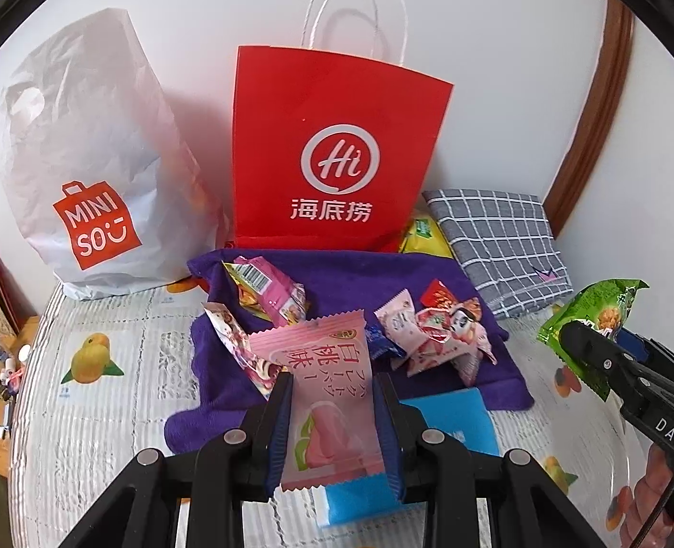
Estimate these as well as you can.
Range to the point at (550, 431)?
approximately 0.258 meters
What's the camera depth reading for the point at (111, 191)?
approximately 0.209 meters
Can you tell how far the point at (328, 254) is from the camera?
approximately 0.370 meters
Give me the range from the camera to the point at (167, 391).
approximately 0.228 meters
